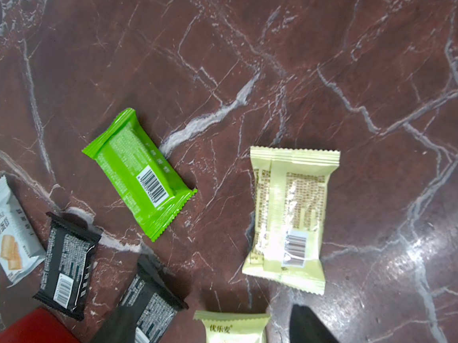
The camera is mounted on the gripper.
[request] Are the gripper and the green packet seen at [154, 192] aligned to within 30 millimeters?
1) No 2) Yes
[reply] 1) No
[request] The green packet seen at [154, 192] — how far ahead of the fingertips along the approach axis?
1) 107 millimeters 2) 451 millimeters 3) 220 millimeters 4) 52 millimeters
[reply] 1) 107 millimeters
[request] Camera distance of the black packet seen at [72, 242]?
1) 24 millimeters 2) 108 millimeters 3) 228 millimeters 4) 51 millimeters
[reply] 3) 228 millimeters
